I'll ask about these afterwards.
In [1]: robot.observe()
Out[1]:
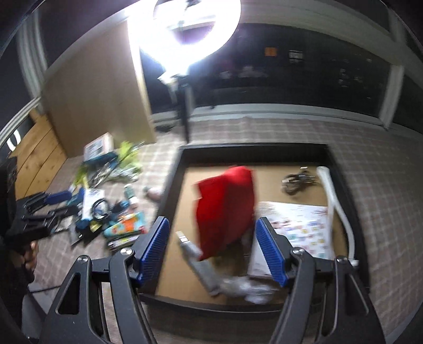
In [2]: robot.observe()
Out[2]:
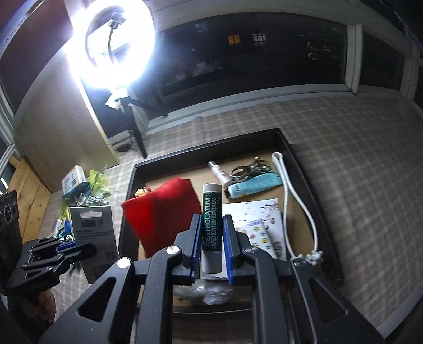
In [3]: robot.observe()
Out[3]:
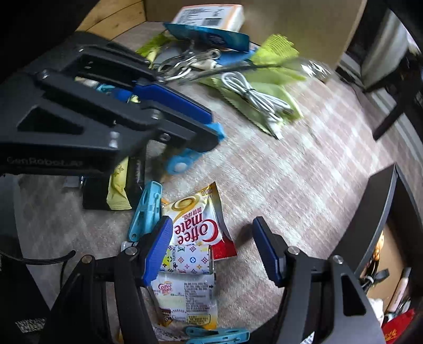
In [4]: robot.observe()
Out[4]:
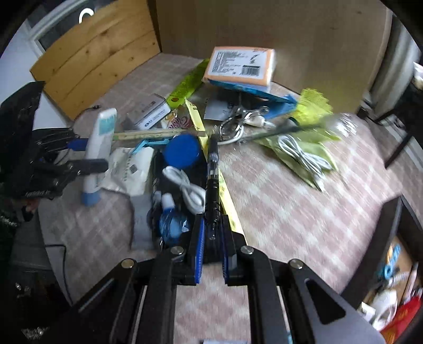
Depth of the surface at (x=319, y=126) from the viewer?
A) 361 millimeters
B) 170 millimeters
B)
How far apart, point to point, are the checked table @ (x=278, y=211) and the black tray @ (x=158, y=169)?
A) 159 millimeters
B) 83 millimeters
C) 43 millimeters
A)
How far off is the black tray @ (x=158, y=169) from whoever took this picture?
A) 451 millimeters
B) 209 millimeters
B)
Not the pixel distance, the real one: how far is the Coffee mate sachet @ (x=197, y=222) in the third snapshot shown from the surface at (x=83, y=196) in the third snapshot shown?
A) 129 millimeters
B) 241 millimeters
A)
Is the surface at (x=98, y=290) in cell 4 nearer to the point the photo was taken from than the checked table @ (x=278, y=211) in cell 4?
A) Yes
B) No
A)
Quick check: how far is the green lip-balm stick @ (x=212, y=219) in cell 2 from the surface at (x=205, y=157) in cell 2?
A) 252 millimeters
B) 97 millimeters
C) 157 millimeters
A)
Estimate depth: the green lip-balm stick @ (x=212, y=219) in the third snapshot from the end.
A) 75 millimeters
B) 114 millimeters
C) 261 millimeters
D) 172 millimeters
B)
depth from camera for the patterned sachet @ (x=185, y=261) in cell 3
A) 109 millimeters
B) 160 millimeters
A)
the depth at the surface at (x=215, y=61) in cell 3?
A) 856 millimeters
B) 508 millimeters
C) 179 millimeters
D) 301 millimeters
C)
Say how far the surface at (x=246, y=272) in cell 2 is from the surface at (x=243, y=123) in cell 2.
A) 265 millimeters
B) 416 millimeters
B)
